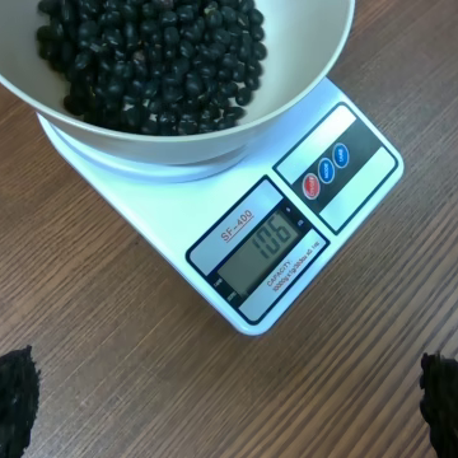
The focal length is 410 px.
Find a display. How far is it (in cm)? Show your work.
Position in the image: (261, 252)
Endpoints: (230, 285), (289, 221)
Span in the image = sqrt((289 - 230)**2 + (285 - 221)**2) = 87 px
True span ~ 5.0 cm
Depth = focal length * true span / span in the image = 410 * 5.0 / 87 = 23.6 cm
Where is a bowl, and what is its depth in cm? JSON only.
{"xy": [307, 26], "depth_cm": 21.4}
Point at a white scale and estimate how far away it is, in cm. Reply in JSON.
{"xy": [247, 216], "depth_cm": 23.6}
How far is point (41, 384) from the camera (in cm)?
21.9
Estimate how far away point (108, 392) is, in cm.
22.3
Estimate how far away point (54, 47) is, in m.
0.208
